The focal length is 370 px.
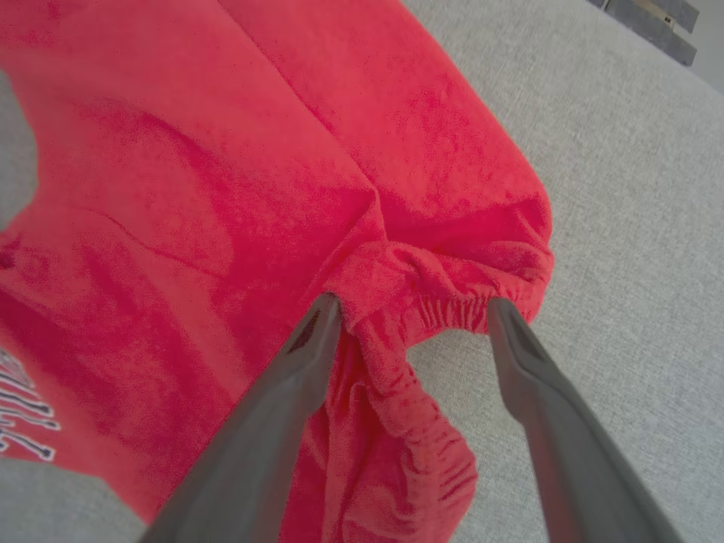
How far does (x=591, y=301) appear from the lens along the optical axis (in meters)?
0.158

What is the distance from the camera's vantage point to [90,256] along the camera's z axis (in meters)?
0.139

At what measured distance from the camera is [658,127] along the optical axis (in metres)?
0.170

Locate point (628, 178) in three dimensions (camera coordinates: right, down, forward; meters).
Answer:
(0.127, -0.044, 0.165)

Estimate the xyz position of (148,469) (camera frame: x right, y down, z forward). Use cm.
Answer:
(-7.5, 7.0, 13.8)

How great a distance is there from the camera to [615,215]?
6.39 inches

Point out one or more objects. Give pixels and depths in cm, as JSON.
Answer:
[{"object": "bunched elastic waistband", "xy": [444, 309], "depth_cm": 12.3}]

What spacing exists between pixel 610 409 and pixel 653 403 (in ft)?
0.073

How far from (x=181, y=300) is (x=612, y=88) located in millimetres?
214

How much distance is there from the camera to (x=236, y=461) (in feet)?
0.208

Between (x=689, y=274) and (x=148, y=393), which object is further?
(x=689, y=274)

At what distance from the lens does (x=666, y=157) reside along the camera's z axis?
16.8cm

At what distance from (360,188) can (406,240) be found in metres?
0.025

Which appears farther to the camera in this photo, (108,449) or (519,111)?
(519,111)

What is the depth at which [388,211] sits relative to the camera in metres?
0.134

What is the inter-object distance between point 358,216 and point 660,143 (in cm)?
15.9

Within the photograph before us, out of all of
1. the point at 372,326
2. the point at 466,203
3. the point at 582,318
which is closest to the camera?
the point at 372,326

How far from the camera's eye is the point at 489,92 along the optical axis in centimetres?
16.4
